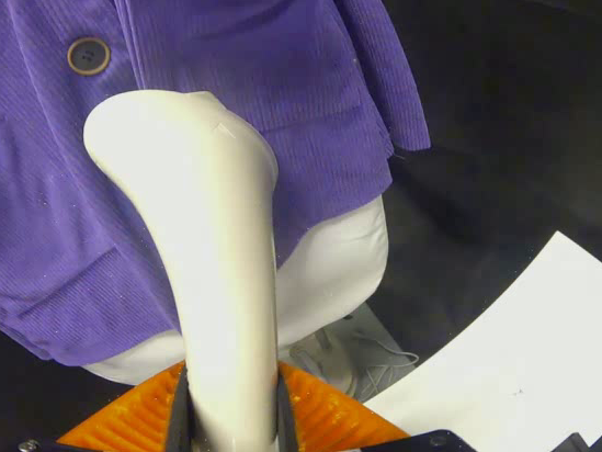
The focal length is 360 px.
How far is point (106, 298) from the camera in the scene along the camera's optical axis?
204mm

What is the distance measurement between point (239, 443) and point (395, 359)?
99.2 centimetres

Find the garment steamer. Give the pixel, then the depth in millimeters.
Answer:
(218, 266), 113 millimeters

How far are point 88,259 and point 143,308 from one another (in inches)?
2.13

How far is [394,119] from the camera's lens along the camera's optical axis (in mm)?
224

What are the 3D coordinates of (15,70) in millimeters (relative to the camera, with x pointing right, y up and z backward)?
(-131, 86, -115)

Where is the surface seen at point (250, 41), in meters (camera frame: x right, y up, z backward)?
(-0.019, 0.098, -0.145)

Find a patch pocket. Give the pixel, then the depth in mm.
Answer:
[228,13], 130 mm

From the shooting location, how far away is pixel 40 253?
175 millimetres

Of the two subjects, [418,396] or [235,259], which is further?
[418,396]

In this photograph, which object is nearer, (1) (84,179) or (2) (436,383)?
(1) (84,179)

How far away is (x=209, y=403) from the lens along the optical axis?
10.6cm

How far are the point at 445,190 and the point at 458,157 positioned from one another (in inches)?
4.28

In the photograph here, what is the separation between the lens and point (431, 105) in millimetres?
705

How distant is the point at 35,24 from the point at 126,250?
0.455 ft

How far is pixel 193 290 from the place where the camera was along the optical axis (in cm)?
11.3

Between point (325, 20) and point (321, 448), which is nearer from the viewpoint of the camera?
point (321, 448)

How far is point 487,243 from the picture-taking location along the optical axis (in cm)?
89.0

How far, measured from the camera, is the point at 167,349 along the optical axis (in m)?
0.251
